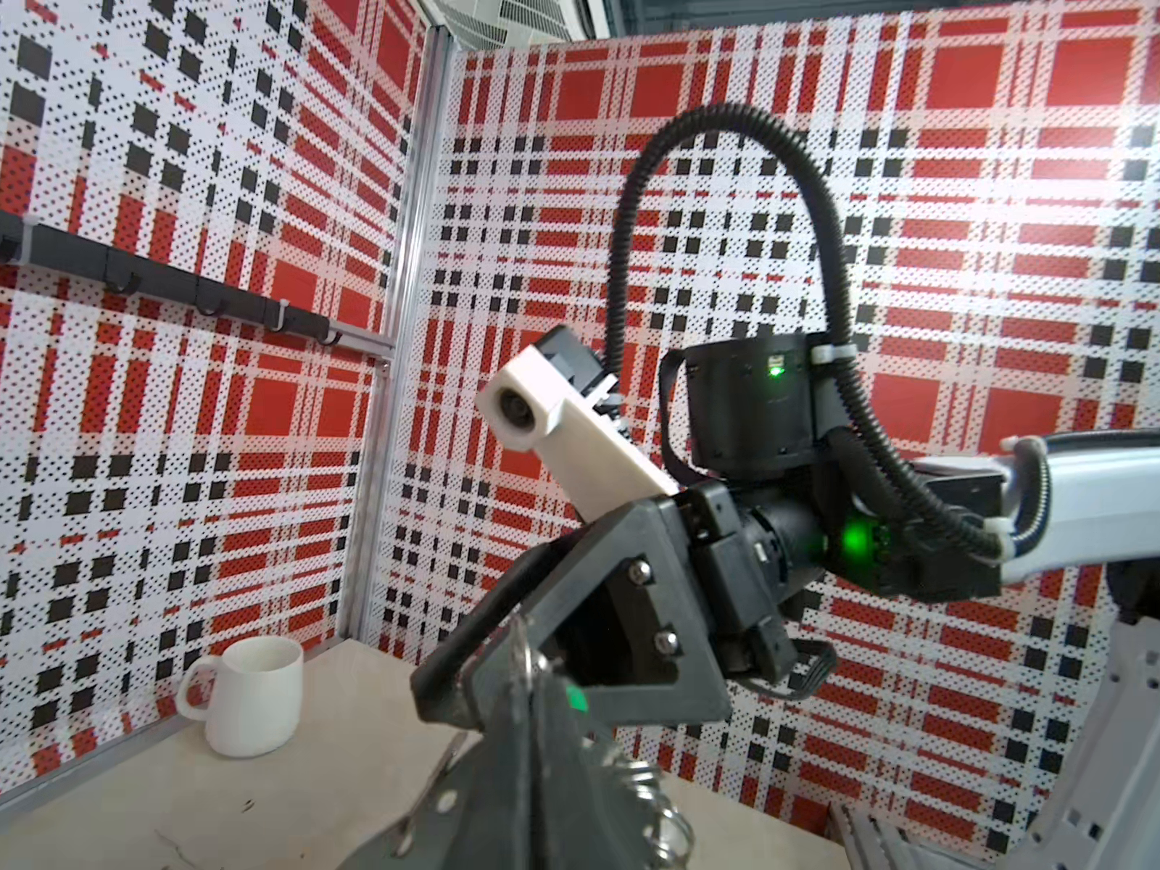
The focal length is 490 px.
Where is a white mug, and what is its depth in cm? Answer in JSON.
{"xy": [251, 714], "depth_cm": 51.4}
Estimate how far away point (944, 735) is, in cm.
57.6
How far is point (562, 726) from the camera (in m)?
0.079
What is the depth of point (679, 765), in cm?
68.2
